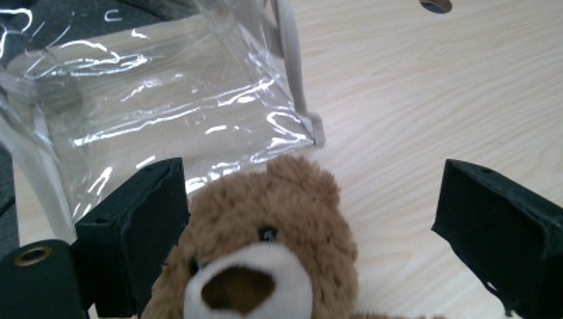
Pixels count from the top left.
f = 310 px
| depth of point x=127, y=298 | 6.5 cm. |
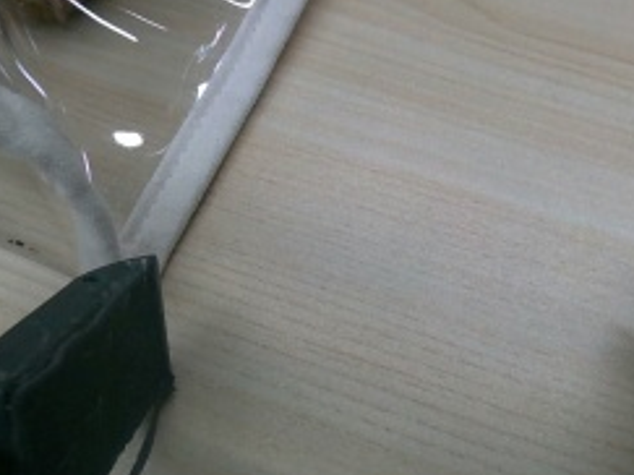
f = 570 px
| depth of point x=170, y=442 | 9.7 cm. |
